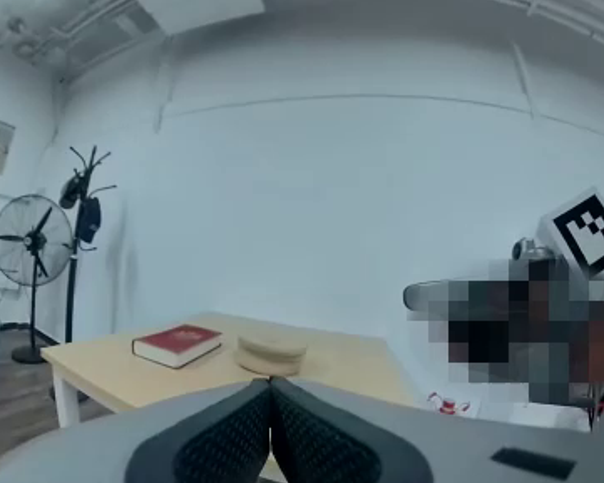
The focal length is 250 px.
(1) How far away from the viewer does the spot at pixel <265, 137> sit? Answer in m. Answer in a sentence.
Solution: Measured from the camera, the spot at pixel <265, 137> is 1.49 metres away.
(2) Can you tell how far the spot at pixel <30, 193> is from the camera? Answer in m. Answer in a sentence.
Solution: The picture puts the spot at pixel <30, 193> at a depth of 1.81 metres.
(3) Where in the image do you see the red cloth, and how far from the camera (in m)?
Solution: I can't answer that: there isn't a red cloth in the photo.
